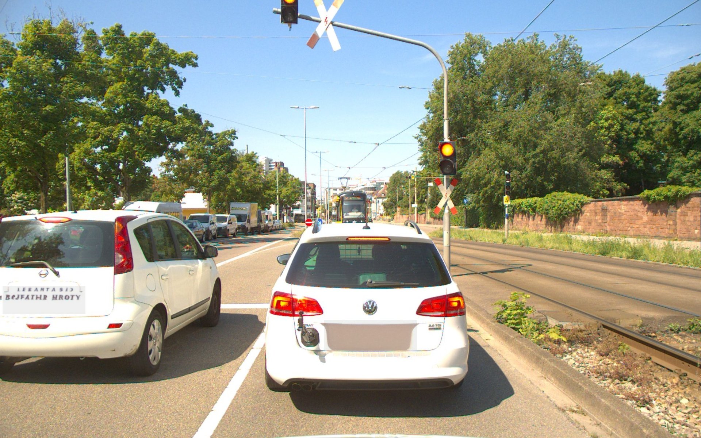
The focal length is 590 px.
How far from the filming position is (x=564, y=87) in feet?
178

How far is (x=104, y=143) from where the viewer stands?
112 ft

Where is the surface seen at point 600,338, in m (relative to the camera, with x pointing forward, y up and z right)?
(7.38, -1.47, 3.05)

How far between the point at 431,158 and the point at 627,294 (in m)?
49.1

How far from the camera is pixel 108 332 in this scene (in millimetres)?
5153

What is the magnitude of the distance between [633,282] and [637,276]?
1394mm

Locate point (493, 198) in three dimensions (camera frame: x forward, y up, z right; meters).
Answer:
(52.35, 1.45, 12.15)

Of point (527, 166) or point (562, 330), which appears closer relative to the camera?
point (562, 330)

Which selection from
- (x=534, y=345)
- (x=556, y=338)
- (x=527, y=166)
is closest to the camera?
(x=534, y=345)

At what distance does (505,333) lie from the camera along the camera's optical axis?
7359 millimetres

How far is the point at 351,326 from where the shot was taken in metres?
4.42

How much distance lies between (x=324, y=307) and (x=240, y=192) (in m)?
61.0

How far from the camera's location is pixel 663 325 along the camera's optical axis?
25.9ft

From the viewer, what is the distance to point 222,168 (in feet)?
181

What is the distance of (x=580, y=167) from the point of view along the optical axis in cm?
5453

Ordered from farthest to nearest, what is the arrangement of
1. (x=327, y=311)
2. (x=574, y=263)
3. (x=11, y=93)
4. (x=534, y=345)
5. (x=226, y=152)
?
(x=226, y=152) → (x=11, y=93) → (x=574, y=263) → (x=534, y=345) → (x=327, y=311)

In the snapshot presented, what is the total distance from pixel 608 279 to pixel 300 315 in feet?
32.1

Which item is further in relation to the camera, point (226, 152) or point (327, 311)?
point (226, 152)

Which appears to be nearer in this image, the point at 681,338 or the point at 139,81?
the point at 681,338

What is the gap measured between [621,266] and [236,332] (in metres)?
11.5

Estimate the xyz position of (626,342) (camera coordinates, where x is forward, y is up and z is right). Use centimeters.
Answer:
(665, -136, 305)

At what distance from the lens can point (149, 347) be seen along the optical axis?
5.52 m

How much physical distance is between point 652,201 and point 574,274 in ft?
54.6
